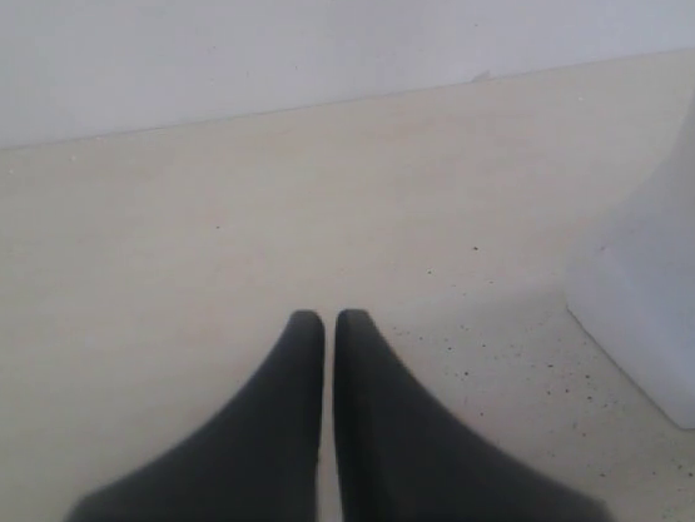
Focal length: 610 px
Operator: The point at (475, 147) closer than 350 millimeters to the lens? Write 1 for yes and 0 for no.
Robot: 0
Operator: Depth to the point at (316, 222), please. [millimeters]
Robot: 493 millimeters from the camera.
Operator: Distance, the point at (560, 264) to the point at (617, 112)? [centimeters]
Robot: roughly 28.1 centimeters
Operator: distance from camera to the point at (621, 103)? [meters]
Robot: The camera is 0.649 meters from the point at (621, 103).
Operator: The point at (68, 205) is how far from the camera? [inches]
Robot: Roughly 20.9 inches.
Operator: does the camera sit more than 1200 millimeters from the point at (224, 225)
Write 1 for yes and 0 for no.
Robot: 0
